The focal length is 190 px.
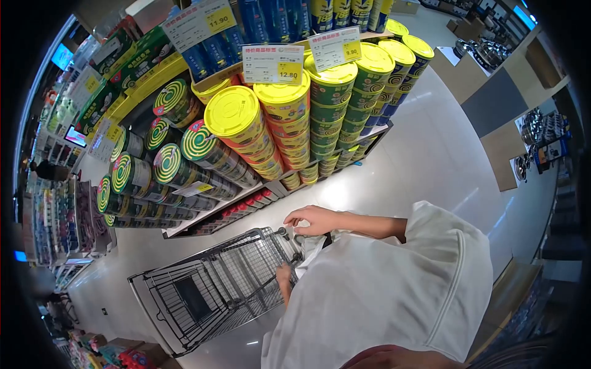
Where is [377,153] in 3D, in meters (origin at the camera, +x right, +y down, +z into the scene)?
(0.738, -0.376, 1.682)

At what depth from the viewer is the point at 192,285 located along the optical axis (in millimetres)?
923

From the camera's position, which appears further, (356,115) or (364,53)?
(356,115)

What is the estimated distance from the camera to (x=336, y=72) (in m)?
0.40

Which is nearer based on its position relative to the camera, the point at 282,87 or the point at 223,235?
the point at 282,87

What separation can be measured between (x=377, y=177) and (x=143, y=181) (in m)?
1.71

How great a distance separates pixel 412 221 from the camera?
1.096 ft

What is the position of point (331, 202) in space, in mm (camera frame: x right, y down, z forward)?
(258, 86, 1597)

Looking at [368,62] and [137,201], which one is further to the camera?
[137,201]

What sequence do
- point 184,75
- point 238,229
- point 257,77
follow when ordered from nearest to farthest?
point 257,77 → point 184,75 → point 238,229

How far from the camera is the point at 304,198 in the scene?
1.60m

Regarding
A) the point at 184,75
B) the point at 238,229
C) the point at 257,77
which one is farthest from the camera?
the point at 238,229

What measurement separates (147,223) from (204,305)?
0.61m

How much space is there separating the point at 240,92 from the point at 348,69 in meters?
0.28

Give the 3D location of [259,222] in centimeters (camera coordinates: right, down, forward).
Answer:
(-33.2, 24.4, 149.8)

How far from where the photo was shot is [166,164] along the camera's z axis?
488 mm

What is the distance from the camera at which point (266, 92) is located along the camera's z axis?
40.0 cm

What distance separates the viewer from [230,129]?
0.40m

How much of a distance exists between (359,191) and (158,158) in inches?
59.45

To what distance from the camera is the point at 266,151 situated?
62.4 cm

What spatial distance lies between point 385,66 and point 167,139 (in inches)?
28.95

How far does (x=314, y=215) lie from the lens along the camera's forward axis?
48.8 centimetres

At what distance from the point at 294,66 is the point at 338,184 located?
135.3 cm
